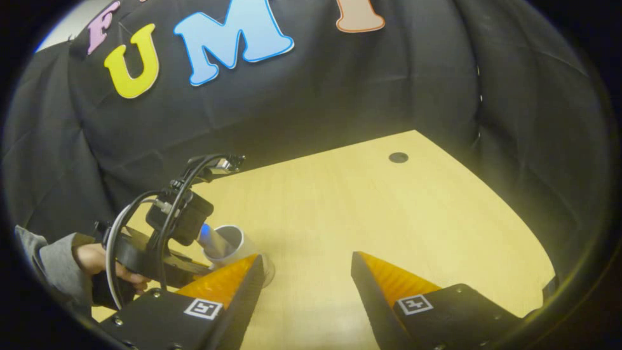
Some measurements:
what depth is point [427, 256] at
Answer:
Approximately 260 mm.
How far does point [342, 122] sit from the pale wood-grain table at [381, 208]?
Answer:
Approximately 335 mm.
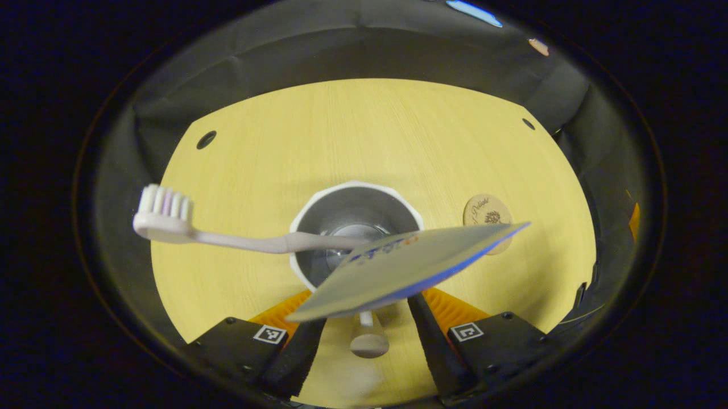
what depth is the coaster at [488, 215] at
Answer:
Approximately 205 mm.
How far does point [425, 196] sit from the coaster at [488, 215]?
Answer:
Approximately 96 mm.
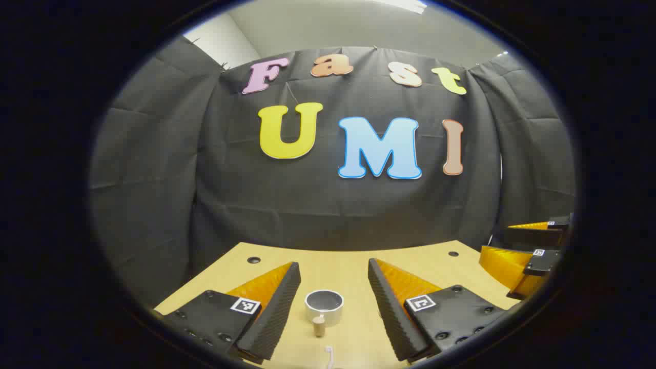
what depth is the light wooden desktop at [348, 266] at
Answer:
Approximately 562 mm.
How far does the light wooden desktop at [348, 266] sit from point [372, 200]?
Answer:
Approximately 317 mm.
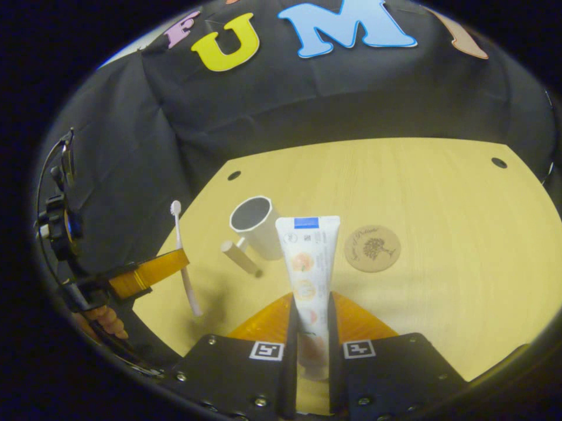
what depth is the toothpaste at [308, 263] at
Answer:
Approximately 106 mm.
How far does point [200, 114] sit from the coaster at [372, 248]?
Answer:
Approximately 888 mm.
